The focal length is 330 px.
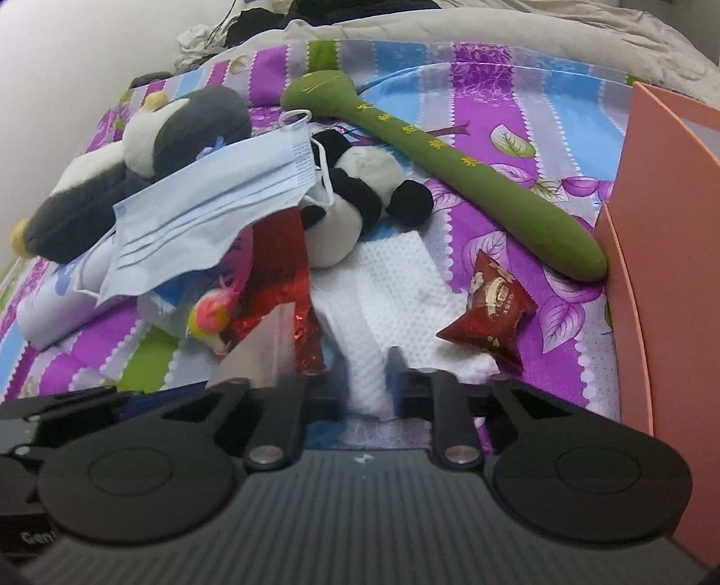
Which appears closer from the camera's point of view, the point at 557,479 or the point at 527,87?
the point at 557,479

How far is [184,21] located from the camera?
3.986 feet

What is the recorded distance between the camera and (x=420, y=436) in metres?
0.121

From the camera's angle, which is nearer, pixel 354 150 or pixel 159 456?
pixel 159 456

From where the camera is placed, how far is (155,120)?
0.854 feet

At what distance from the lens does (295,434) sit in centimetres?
6.5

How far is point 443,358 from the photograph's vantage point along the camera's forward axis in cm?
15.3

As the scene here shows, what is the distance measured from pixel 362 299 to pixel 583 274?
0.134 m

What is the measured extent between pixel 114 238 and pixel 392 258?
219 millimetres

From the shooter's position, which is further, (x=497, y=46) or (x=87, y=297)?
(x=497, y=46)

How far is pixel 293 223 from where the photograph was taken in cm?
16.9

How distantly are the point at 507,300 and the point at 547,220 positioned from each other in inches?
2.69

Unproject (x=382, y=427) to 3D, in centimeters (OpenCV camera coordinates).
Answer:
(0.7, 5.9, 12.3)

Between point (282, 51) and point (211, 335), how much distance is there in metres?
0.471

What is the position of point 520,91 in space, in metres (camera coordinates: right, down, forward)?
(0.191, -0.231, 0.334)

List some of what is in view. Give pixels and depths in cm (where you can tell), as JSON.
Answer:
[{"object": "pink box", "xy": [665, 251]}, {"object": "red wrapper", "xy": [488, 310], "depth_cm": 15.8}, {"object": "small panda", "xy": [355, 198], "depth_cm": 20.1}, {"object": "white tissue", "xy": [396, 293], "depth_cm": 17.7}]

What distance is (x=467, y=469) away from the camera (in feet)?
0.171

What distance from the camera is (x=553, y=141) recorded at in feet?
0.898
